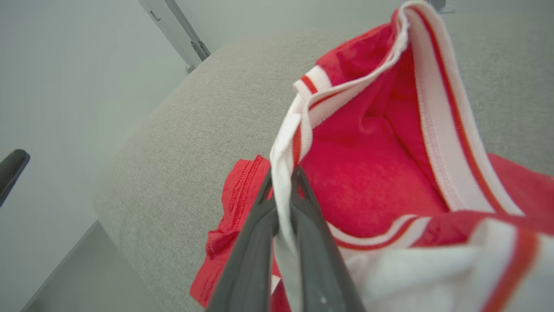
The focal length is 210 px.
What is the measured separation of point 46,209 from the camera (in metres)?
0.72

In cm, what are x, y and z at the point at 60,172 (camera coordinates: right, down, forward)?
(-76.9, 6.2, 72.5)

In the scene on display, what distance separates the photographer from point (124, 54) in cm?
75.1

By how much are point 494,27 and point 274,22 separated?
2.381 feet

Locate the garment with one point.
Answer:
(372, 173)

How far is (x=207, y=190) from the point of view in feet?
0.83

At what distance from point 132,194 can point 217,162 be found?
0.537ft

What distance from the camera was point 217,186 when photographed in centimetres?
24.9

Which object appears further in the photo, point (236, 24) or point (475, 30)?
point (236, 24)

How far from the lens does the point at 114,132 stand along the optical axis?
31.83 inches

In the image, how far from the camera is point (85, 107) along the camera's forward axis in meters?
0.72

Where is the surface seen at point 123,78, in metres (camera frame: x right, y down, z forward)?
(-0.570, -0.283, 0.772)

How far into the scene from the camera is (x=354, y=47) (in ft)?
0.36

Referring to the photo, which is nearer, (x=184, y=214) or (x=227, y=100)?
(x=184, y=214)

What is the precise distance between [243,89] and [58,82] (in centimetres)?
72.2

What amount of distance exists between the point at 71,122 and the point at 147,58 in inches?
13.71

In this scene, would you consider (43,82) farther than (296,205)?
Yes

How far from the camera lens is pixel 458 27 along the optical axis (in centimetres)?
25.3
